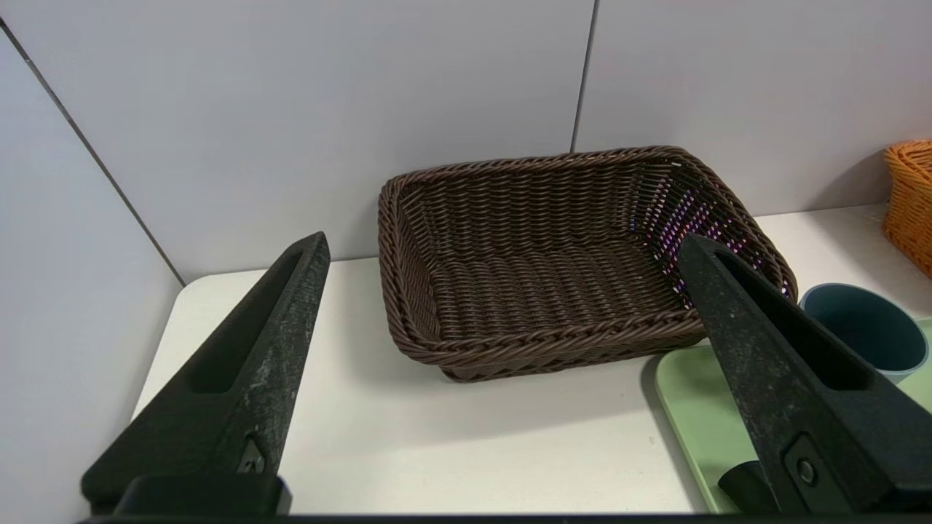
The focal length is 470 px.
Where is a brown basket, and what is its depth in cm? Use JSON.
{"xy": [528, 242], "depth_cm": 47.8}
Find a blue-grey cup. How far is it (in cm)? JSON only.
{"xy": [855, 314], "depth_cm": 32.9}
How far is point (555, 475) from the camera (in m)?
0.341
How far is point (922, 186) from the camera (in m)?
0.436
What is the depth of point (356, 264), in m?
0.493
